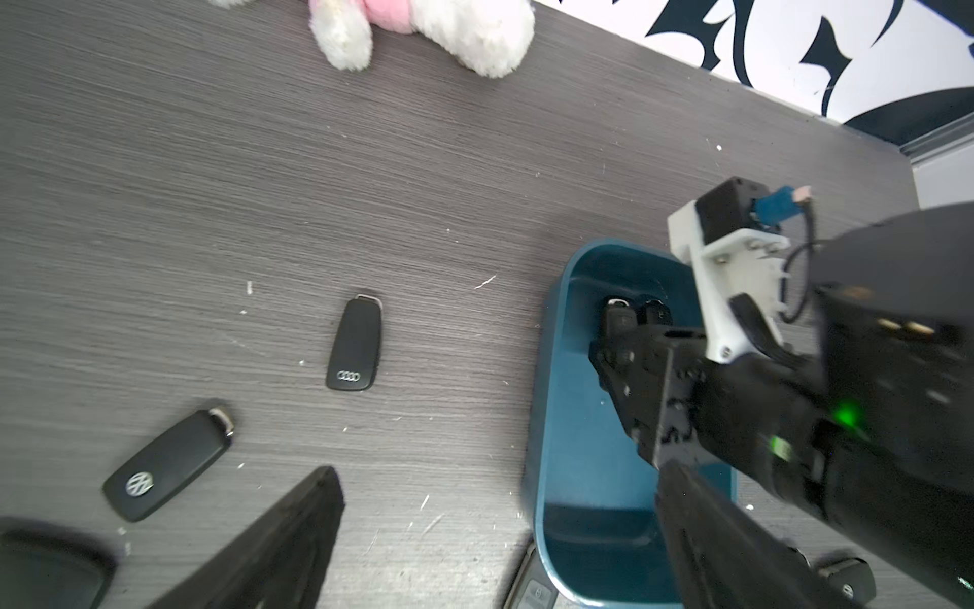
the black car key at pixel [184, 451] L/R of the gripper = left
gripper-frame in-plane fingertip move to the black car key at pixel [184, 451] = left by 8 in, down by 4 in
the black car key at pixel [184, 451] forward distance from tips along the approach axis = 4 in
